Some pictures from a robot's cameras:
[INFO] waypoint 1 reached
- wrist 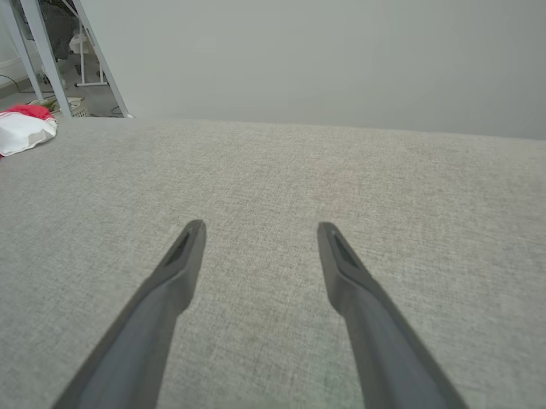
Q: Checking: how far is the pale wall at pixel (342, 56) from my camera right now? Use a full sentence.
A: The depth at the pale wall at pixel (342, 56) is 43.3 cm.
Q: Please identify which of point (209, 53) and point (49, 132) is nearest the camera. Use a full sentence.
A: Comparing point (209, 53) with point (49, 132), the nearer to the camera is point (49, 132).
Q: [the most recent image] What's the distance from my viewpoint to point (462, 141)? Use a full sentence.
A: As far as I can tell, point (462, 141) is 24.6 cm from the camera.
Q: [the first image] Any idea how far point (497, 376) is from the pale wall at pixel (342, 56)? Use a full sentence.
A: Between point (497, 376) and the pale wall at pixel (342, 56), the distance is 44.1 cm.
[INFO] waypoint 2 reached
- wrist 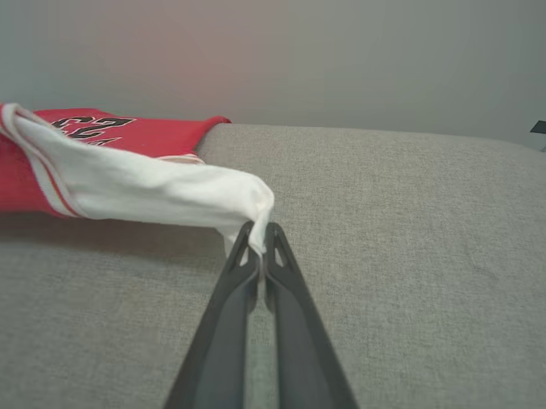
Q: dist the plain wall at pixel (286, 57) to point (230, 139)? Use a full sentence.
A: As the crow flies, the plain wall at pixel (286, 57) to point (230, 139) is 20.3 cm.
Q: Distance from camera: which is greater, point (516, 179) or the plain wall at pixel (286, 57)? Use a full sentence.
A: Of the two, point (516, 179) and the plain wall at pixel (286, 57), the farther is the plain wall at pixel (286, 57).
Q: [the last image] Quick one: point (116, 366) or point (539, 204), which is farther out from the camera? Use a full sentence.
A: Of the pair point (539, 204) and point (116, 366), the one farther out is point (539, 204).
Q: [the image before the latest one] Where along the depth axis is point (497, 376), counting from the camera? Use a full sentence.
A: From where the picture was taken, point (497, 376) is about 10.2 cm away.
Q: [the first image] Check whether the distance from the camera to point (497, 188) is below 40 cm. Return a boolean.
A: true
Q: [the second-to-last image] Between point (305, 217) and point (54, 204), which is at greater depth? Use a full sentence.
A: Between point (54, 204) and point (305, 217), the one that lies farther from the camera is point (54, 204).
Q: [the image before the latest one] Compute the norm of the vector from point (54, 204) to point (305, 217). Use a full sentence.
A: Point (305, 217) lies at a distance from point (54, 204) of about 20.2 cm.
